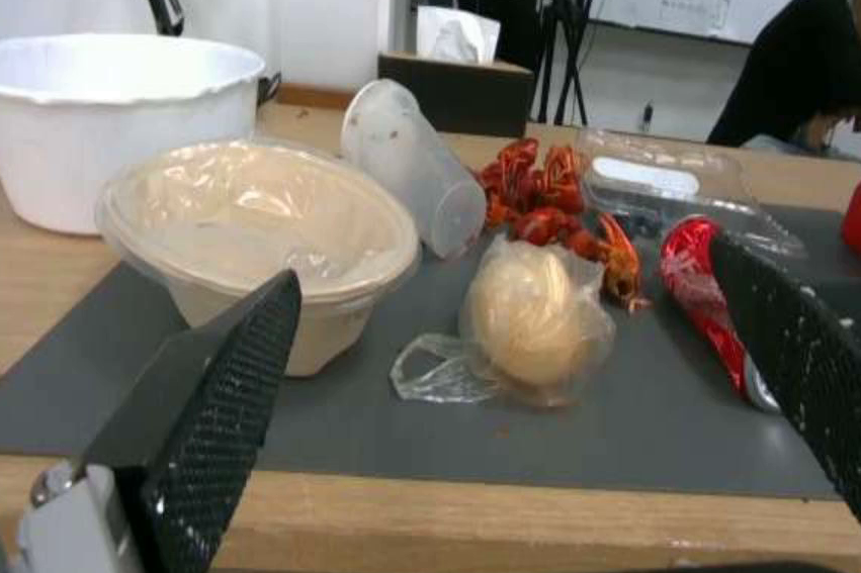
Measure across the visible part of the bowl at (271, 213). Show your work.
True span ≈ 13.3 cm
Edges: (186, 318), (320, 154)
Span in the image = sqrt((320 - 186)^2 + (318 - 154)^2) = 212 px
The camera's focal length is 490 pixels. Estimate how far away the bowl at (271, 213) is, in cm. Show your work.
Distance from the camera = focal length * true span / span in the image = 490 * 13.3 / 212 = 30.7 cm
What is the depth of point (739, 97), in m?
1.81
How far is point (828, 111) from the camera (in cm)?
159.3
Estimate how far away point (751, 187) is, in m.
0.71
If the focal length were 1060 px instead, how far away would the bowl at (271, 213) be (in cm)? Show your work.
Distance from the camera = focal length * true span / span in the image = 1060 * 13.3 / 212 = 66.5 cm
